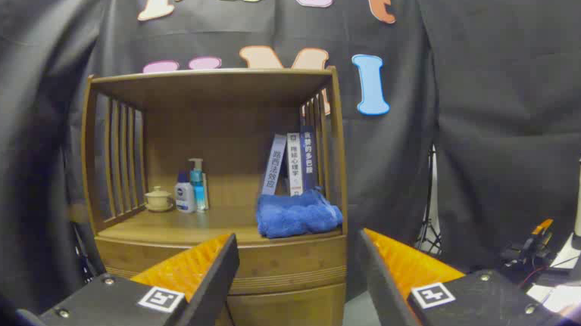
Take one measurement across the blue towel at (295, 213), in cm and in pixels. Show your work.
Physical span ~ 16.3 cm
Edges: (256, 217), (339, 209)
Span in pixels = sqrt((339 - 256)**2 + (217 - 209)**2) = 83 px
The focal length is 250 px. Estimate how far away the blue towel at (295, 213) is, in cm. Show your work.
Distance = focal length * physical span / span in pixels = 250 * 16.3 / 83 = 49.1 cm
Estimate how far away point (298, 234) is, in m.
0.447
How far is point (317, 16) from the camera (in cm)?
102.1
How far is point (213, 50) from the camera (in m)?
0.884
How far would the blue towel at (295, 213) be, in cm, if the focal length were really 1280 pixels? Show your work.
Distance = focal length * physical span / span in pixels = 1280 * 16.3 / 83 = 251.4 cm
